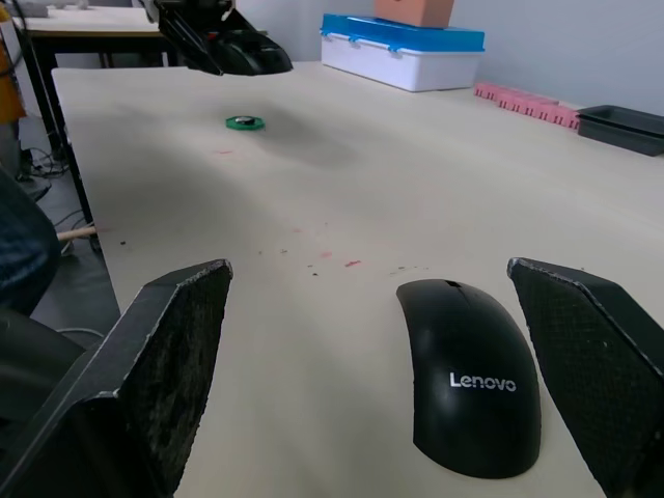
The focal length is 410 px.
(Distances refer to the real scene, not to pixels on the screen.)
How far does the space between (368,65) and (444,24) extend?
0.161 metres

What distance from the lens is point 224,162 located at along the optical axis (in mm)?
387

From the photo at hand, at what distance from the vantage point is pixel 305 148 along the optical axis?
1.423 ft

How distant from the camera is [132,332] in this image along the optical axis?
2.46 inches

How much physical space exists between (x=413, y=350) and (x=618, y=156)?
47.2 centimetres

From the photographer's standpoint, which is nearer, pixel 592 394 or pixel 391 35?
pixel 592 394

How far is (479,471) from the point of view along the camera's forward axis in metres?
0.145

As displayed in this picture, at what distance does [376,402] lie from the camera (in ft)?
0.555

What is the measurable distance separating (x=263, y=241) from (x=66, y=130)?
320 millimetres

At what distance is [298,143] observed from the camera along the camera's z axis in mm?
445

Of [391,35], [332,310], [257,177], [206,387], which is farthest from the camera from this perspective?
[391,35]

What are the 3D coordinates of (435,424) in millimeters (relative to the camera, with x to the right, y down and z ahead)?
(40, 71, 158)

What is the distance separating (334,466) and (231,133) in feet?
1.291

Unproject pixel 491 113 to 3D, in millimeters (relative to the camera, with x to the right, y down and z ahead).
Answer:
(254, -209, 648)

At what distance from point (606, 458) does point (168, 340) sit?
0.075 meters

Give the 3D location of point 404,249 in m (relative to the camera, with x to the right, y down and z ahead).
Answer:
(0.048, 0.003, 0.275)

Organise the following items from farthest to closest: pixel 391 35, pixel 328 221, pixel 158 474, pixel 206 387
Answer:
pixel 391 35 > pixel 328 221 > pixel 206 387 > pixel 158 474

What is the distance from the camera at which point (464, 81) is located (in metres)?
0.782

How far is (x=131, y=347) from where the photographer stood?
60 mm

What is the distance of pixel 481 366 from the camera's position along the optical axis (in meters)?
0.167

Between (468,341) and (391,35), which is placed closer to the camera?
(468,341)

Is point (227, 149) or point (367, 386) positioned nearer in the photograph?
point (367, 386)

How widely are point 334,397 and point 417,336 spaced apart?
1.90 inches
